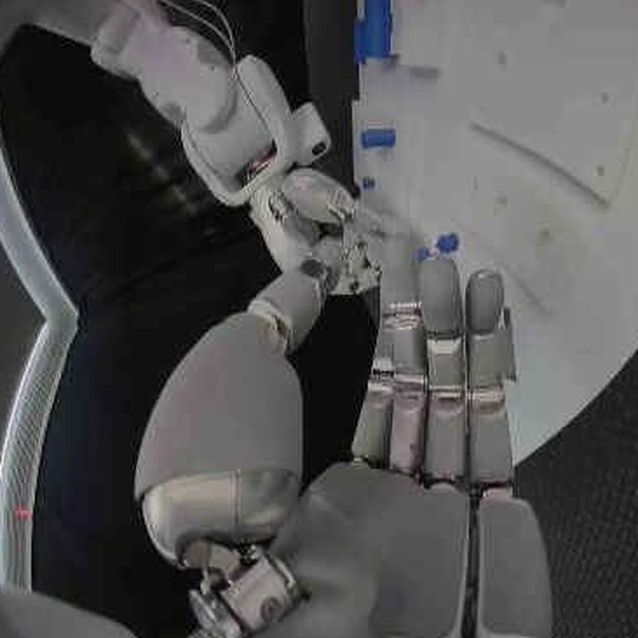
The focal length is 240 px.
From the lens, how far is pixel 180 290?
1208 millimetres

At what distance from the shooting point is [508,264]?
12.6 centimetres

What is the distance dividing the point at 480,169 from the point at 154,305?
149.1cm

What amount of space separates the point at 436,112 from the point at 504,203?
94 millimetres

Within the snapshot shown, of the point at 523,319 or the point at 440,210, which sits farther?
the point at 440,210

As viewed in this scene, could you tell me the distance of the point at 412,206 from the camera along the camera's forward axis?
232mm

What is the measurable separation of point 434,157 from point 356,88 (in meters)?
0.202

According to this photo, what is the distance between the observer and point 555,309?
97 mm

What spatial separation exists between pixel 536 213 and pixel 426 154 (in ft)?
0.396

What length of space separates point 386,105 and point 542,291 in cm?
22.8

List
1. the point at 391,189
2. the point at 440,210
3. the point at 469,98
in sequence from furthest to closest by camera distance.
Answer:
the point at 391,189
the point at 440,210
the point at 469,98

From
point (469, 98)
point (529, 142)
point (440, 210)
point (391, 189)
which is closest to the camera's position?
point (529, 142)

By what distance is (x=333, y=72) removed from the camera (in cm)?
34.7

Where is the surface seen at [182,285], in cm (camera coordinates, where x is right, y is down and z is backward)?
(-78.3, -15.8, -123.3)

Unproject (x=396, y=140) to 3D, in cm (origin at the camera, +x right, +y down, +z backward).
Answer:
(7.8, -15.2, -21.4)

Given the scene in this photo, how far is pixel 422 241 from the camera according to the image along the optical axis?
0.761 feet

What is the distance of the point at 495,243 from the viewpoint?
13.3 cm

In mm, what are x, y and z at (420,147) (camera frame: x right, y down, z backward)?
(94, -134, -191)

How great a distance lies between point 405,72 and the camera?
177mm

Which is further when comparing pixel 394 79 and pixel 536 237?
pixel 394 79

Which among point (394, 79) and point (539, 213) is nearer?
point (539, 213)

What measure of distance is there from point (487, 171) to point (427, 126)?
7.9 cm

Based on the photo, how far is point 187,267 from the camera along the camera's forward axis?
1313mm
